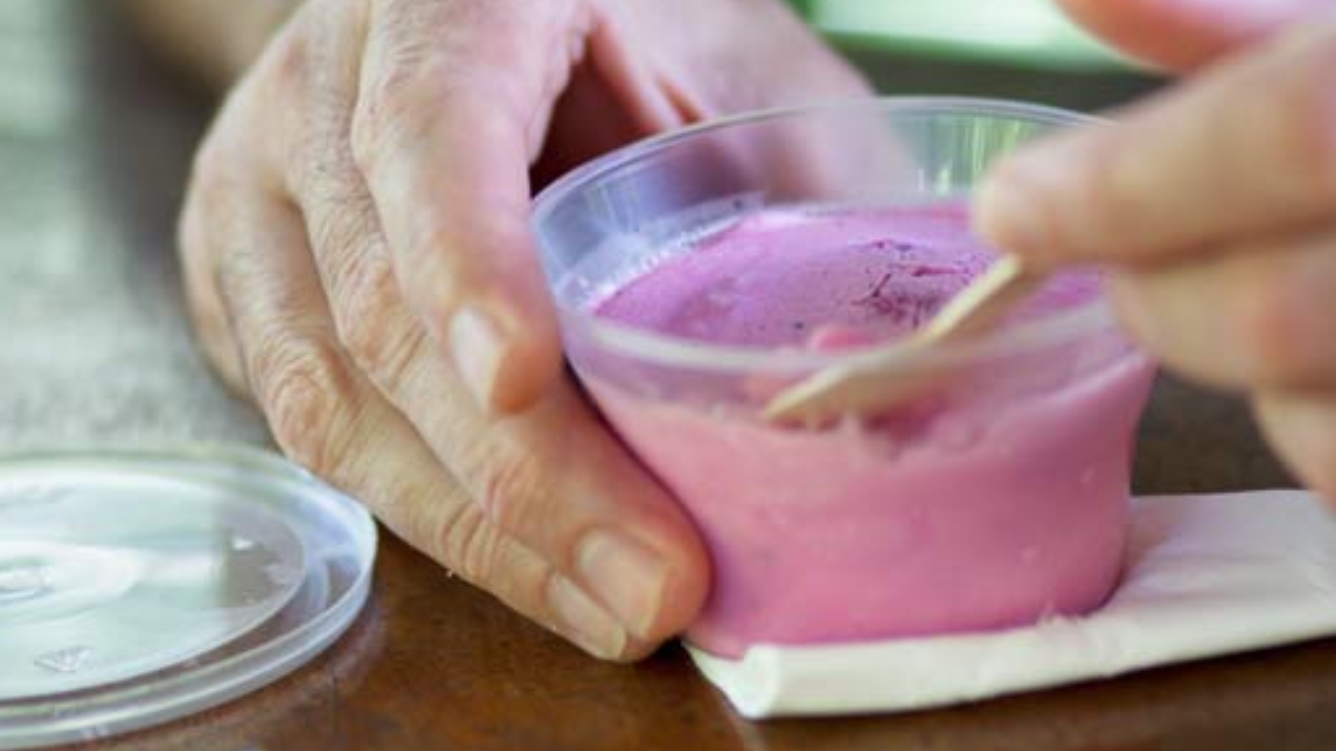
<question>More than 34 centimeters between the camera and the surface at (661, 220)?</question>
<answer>Yes.</answer>
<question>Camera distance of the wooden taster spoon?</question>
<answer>48.6 centimeters.</answer>
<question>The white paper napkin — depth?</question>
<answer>50.5 centimeters.</answer>
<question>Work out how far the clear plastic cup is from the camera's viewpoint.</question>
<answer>49.6 centimeters.</answer>
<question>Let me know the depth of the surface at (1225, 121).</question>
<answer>44.0 centimeters.</answer>
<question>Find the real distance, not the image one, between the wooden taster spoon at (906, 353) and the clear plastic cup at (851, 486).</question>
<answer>2.2 centimeters.</answer>
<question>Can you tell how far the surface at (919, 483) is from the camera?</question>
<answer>49.5 centimeters.</answer>
